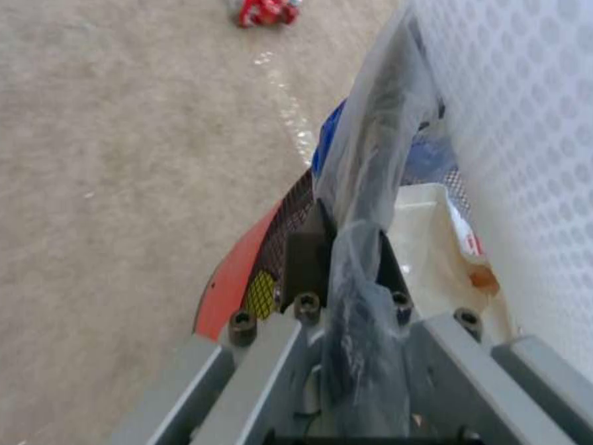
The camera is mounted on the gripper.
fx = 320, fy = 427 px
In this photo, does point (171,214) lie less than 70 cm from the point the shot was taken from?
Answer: Yes.
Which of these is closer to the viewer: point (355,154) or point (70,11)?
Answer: Point (355,154), by the look of it.
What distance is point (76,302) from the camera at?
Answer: That's 34.4 cm.
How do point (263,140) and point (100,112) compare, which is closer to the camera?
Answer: Point (100,112), by the look of it.
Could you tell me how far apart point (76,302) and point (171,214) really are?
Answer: I get 12.6 cm.
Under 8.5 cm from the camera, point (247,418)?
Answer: Yes.
